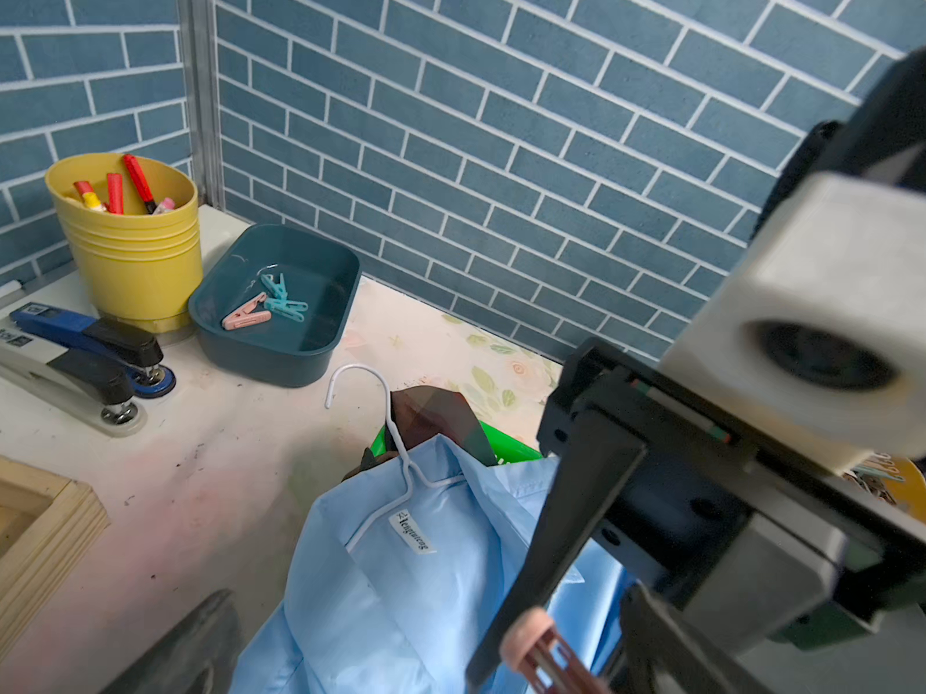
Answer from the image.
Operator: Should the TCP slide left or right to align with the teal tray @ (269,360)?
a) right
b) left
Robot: b
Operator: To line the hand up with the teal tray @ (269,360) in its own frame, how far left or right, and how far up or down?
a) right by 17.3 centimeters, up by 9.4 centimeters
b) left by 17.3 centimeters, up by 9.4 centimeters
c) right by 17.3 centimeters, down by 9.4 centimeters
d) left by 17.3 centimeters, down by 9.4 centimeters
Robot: d
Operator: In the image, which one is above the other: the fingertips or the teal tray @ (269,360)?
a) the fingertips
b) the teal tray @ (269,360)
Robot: b
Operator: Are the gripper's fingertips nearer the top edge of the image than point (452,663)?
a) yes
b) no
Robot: a
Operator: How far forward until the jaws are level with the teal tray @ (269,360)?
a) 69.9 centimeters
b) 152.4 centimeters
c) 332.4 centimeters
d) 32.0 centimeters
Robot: d
